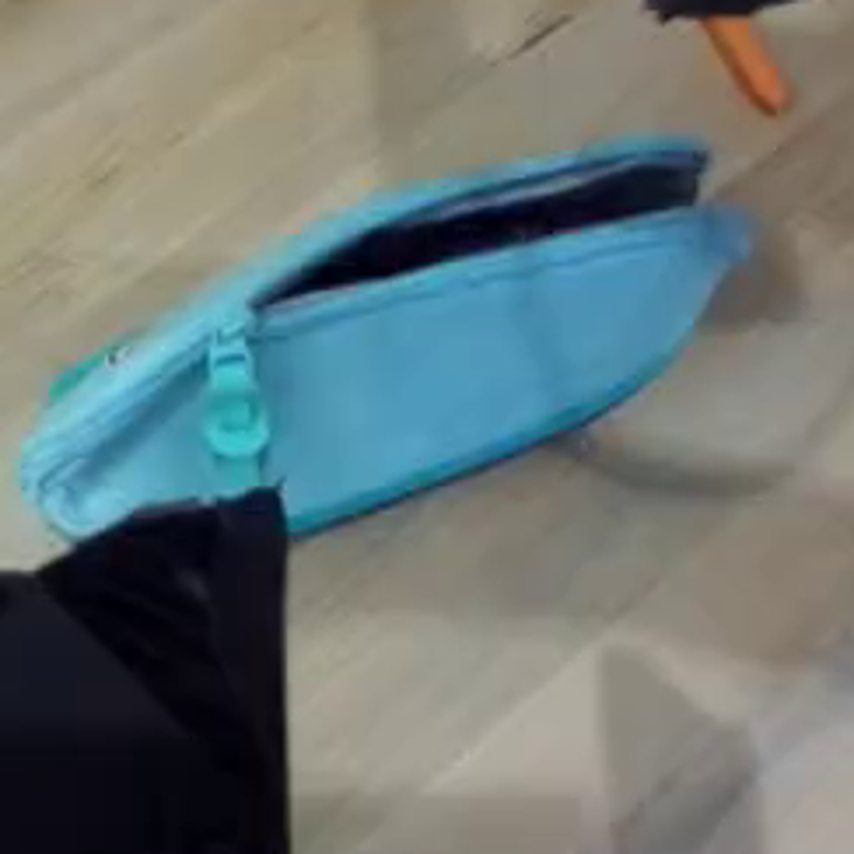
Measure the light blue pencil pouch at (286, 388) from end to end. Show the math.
Physical size ≈ 22.4 cm
Edges: (26, 493), (731, 211)
Size in pixels = √((731 - 26)² + (493 - 211)²) = 759 px
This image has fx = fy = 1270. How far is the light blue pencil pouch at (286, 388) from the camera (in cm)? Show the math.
Depth = focal length × physical size / size in pixels = 1270 × 22.4 / 759 = 37.5 cm
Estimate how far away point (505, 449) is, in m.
0.415
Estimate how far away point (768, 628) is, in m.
0.415
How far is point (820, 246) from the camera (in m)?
0.461
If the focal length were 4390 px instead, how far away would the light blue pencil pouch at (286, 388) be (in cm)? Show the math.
Depth = focal length × physical size / size in pixels = 4390 × 22.4 / 759 = 129.6 cm
